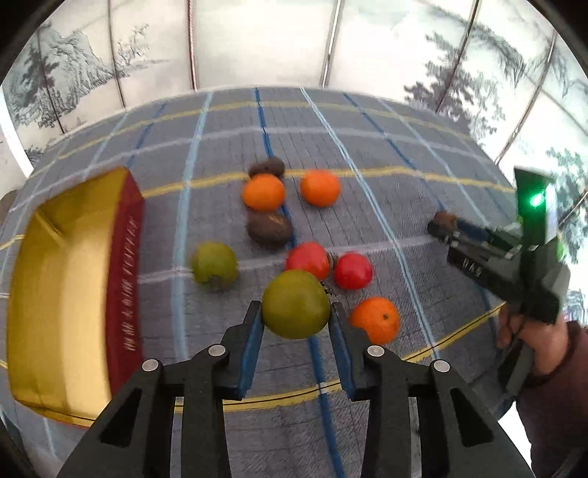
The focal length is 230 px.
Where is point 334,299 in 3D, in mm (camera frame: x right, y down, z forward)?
(32, 41, 176)

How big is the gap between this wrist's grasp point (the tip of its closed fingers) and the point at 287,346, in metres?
0.041

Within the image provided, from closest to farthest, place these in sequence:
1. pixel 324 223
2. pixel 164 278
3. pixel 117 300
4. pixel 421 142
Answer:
pixel 117 300 → pixel 164 278 → pixel 324 223 → pixel 421 142

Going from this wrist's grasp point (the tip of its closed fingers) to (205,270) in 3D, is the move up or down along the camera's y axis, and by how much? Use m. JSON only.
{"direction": "up", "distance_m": 0.020}

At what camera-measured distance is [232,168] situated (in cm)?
24.6

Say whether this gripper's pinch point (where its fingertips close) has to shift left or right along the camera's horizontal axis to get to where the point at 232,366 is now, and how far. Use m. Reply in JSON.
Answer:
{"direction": "left", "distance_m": 0.022}

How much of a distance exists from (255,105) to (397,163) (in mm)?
272

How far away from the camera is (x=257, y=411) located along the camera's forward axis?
12.2 cm

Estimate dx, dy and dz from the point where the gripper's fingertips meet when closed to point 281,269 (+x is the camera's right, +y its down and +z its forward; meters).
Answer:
(-0.011, -0.018, 0.055)

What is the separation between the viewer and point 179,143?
273 millimetres

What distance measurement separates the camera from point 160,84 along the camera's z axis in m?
0.613

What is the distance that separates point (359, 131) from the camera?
1.090 feet

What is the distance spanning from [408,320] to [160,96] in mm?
1085

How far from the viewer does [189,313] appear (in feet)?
0.516

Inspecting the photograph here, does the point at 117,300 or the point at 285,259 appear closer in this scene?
the point at 117,300

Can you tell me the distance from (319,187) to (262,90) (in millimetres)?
362

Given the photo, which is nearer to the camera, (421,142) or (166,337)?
(166,337)

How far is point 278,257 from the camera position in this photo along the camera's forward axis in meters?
0.191

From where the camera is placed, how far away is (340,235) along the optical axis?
210 millimetres

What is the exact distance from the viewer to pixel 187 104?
0.351 metres

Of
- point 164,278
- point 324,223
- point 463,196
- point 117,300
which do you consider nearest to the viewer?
point 117,300

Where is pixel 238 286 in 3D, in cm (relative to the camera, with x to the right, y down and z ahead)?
(-4.5, 3.0, 17.4)

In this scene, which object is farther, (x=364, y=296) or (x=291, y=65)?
(x=291, y=65)

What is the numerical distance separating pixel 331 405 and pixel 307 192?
7.25 inches

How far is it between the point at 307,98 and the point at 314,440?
52.2 centimetres

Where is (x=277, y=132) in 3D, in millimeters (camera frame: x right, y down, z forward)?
(-25, -170, 299)

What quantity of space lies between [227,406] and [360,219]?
20.7cm
